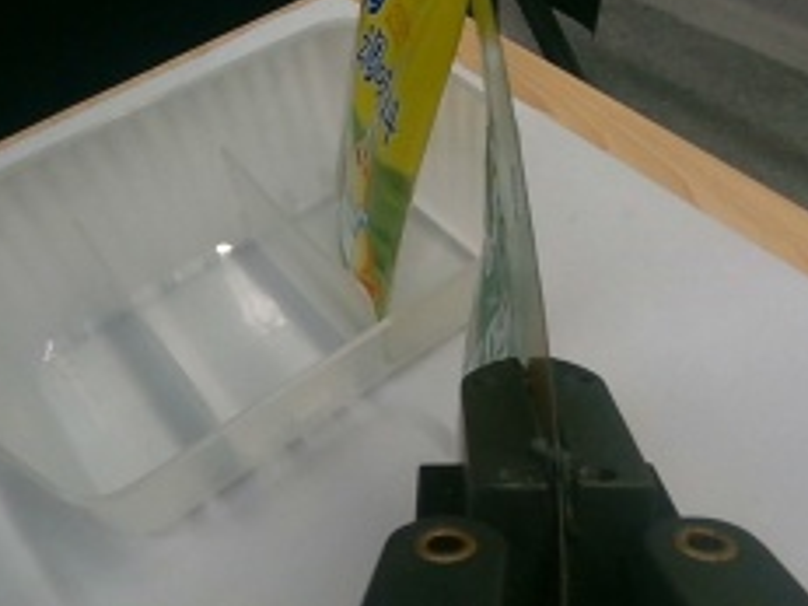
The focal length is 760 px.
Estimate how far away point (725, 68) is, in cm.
157.3
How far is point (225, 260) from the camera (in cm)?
40.4
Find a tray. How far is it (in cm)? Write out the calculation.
Position in the image: (36, 257)
Edge pixels: (147, 102), (313, 435)
Size in pixels = √((313 − 147)² + (435 − 102)²) = 372 px
Physical size ≈ 16.8 cm
Depth = focal length × physical size ÷ size in pixels = 760 × 16.8 ÷ 372 = 34.3 cm
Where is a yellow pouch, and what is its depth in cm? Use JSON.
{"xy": [397, 117], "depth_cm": 26.3}
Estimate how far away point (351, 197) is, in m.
0.318
